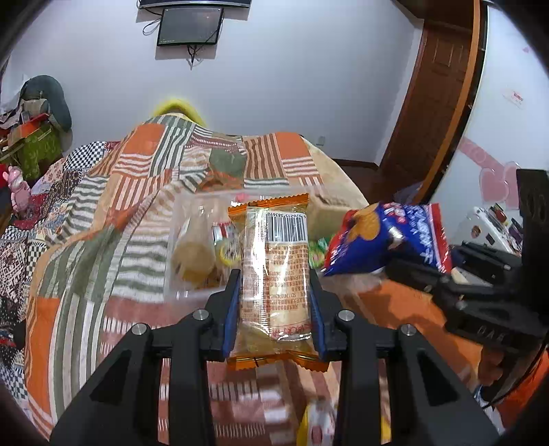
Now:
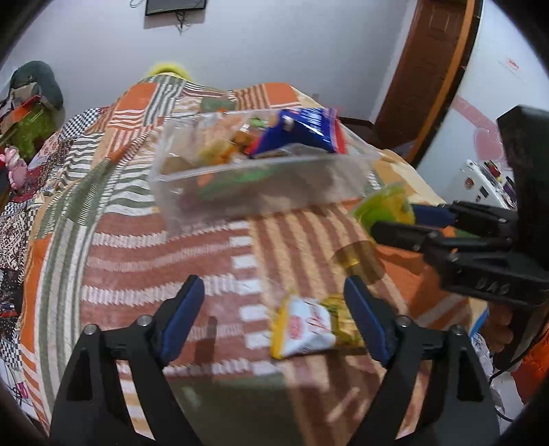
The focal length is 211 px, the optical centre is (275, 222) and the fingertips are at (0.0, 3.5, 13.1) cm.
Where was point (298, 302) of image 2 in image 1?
[317, 412]
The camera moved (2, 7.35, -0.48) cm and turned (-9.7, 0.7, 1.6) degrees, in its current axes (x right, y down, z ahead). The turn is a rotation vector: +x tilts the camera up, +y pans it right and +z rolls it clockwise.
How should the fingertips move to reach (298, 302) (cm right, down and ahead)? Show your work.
Match in image 1: (317, 412)
Lens distortion: too large to triangulate
Depth by eye ≈ 14.4 cm
Right of the camera ≈ 1.6 cm
Down from the camera ≈ 5.8 cm
From the fingertips = (right, down, depth) - fingertips = (1.6, 5.8, 14.4) - (0.0, 3.5, 13.1) = (1.6, 2.3, 1.3) cm
Is that point where the fingertips would close? no
